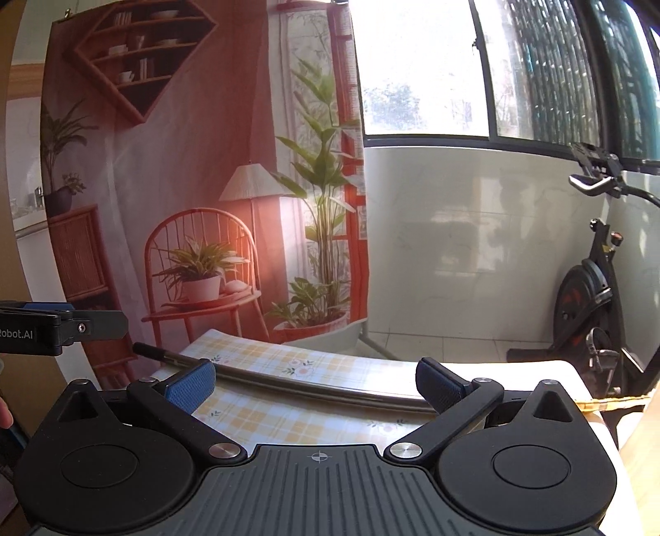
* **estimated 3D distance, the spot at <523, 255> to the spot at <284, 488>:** 63.3 inches
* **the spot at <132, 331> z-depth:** 38.6 inches
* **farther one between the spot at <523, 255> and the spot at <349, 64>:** the spot at <523, 255>
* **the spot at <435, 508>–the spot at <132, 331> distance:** 46.1 inches
